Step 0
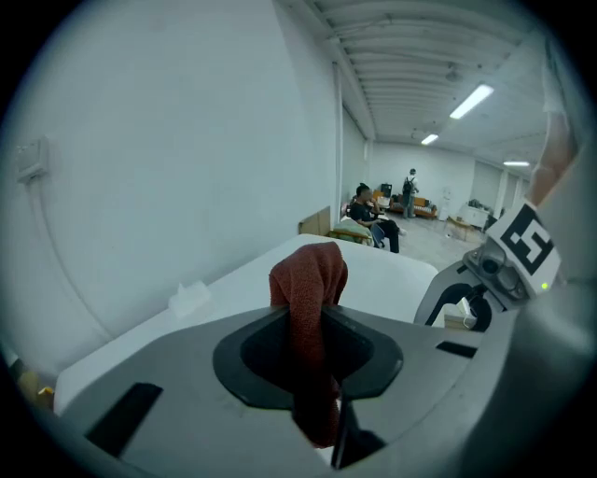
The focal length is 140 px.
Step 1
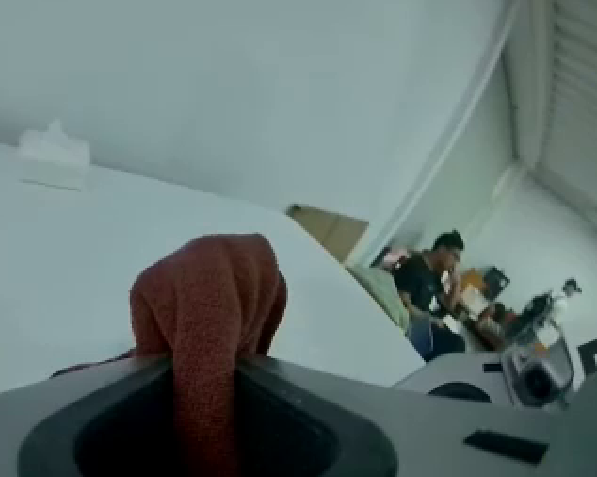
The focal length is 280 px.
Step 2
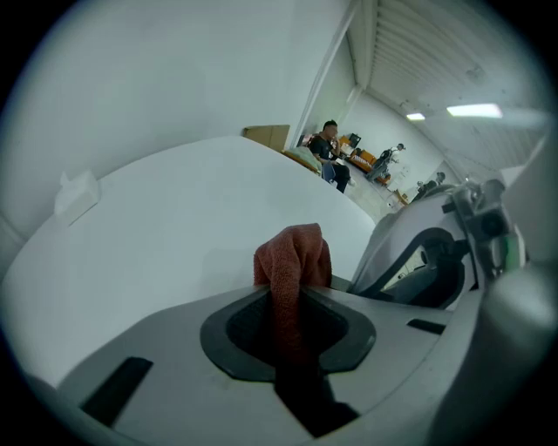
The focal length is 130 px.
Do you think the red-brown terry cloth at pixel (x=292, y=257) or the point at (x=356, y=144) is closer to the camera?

the red-brown terry cloth at pixel (x=292, y=257)

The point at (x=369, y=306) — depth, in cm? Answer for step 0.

29.6 cm

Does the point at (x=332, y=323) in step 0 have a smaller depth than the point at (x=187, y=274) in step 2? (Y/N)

Y

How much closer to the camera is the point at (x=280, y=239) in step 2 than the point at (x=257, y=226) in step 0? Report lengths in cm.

52.5 cm

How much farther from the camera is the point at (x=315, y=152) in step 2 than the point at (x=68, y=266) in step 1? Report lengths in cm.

158.4 cm

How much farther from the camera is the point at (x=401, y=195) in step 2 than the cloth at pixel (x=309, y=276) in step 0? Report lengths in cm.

339.0 cm

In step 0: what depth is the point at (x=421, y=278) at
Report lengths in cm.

34.4 cm

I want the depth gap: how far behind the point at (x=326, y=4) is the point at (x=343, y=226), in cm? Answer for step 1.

70.9 cm

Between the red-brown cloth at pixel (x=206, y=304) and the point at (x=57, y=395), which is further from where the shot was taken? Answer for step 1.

the red-brown cloth at pixel (x=206, y=304)

